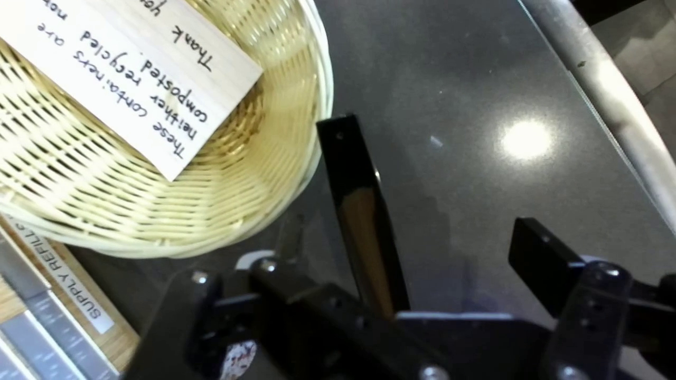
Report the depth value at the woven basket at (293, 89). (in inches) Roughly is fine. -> 7
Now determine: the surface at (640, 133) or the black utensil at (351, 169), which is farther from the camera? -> surface at (640, 133)
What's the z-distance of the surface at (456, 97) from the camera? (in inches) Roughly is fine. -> 8
